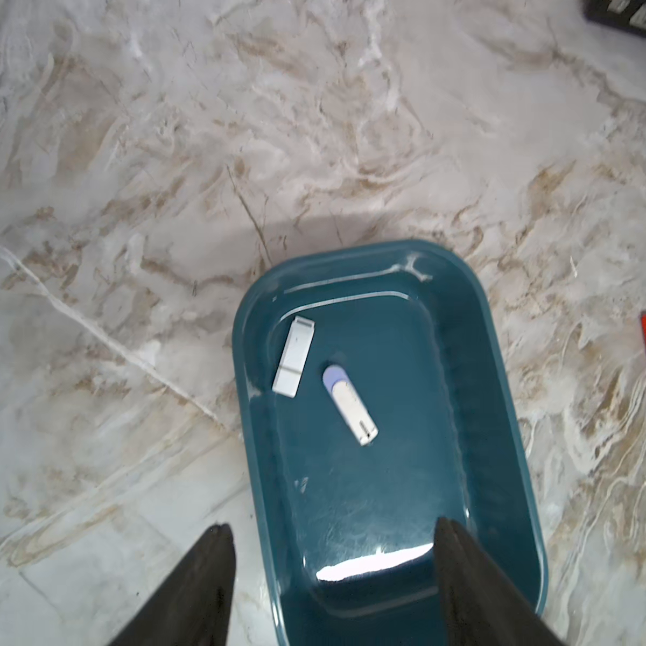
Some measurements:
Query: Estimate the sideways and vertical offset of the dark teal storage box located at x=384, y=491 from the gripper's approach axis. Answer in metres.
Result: 0.035 metres to the right and 0.136 metres down.
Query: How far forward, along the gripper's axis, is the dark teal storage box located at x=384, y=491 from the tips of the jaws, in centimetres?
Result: 13.0 centimetres.
